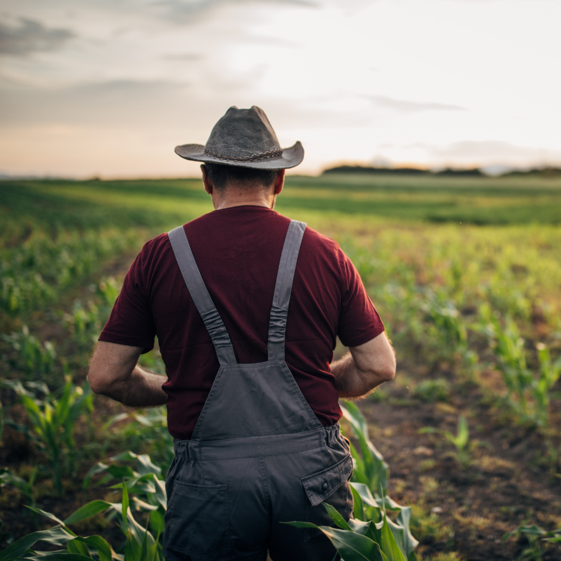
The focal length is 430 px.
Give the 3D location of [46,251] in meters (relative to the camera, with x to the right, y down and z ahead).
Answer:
(-6.81, -0.84, 12.47)

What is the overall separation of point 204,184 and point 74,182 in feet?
249

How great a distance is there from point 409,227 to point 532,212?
12.4 m

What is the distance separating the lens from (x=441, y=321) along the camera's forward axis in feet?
16.7

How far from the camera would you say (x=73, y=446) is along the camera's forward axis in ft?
10.5

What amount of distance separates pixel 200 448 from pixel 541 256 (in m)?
12.5

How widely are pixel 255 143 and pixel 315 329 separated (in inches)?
28.8

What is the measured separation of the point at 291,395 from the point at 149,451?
268cm

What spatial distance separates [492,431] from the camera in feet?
12.9

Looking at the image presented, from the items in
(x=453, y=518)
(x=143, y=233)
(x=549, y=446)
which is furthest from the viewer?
(x=143, y=233)

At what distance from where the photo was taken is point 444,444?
148 inches

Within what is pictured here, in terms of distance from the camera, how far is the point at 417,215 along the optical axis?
30.2 m

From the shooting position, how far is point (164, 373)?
433 centimetres

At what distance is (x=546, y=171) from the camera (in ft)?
206

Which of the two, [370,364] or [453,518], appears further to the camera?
[453,518]

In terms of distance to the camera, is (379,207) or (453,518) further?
(379,207)

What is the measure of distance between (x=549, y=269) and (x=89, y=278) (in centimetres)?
1038

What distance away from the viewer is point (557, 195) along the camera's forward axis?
4375 centimetres

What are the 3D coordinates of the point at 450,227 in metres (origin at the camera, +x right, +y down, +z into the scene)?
(8.70, -2.74, 21.95)

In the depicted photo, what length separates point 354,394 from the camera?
68.3 inches

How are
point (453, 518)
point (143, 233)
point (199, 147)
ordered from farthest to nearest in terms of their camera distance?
point (143, 233) → point (453, 518) → point (199, 147)

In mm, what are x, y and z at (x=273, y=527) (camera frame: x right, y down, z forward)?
(-23, 818, 1415)

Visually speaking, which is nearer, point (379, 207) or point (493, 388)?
point (493, 388)
